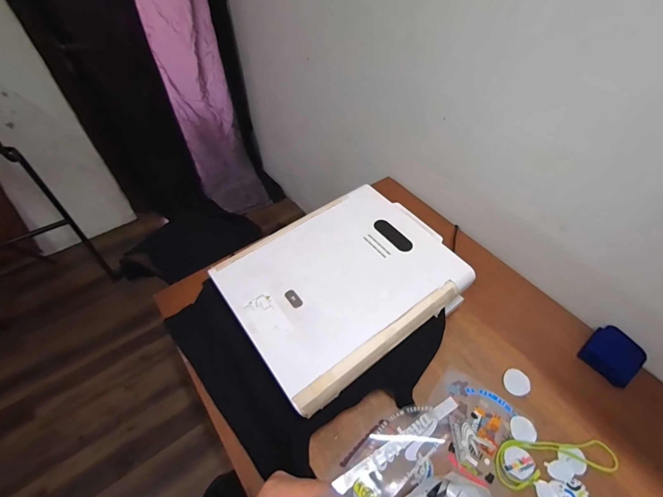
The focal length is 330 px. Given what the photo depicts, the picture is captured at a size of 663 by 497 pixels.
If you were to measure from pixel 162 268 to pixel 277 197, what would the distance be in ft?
3.734

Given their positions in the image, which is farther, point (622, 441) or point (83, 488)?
point (83, 488)

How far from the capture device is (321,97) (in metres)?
2.045

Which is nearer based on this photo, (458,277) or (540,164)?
(458,277)

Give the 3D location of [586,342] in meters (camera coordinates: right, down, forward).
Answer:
(0.645, 0.238, 0.836)

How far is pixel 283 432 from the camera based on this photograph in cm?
70.7

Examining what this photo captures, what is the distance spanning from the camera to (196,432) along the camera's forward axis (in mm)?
1398

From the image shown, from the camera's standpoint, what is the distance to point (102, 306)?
5.898 ft

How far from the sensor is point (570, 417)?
2.439 ft

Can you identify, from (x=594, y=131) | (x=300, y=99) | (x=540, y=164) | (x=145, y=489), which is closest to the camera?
(x=594, y=131)

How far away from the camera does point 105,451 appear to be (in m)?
1.387

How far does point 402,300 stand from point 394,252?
13.6cm

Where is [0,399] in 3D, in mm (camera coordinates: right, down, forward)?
(-1442, 656, 1458)

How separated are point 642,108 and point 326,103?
1.566 m

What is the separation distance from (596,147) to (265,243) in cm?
94.3

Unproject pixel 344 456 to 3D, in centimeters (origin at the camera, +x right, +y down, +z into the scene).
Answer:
(2.7, 43.5, 69.6)

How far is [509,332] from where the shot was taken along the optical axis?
0.876 m

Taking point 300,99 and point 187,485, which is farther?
point 300,99

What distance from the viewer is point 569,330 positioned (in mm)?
876

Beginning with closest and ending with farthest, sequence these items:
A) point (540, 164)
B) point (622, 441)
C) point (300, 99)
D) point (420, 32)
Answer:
point (622, 441), point (540, 164), point (420, 32), point (300, 99)

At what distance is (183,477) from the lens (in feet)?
4.256

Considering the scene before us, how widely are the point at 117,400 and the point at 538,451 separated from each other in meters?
1.616

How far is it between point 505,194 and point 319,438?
3.024ft
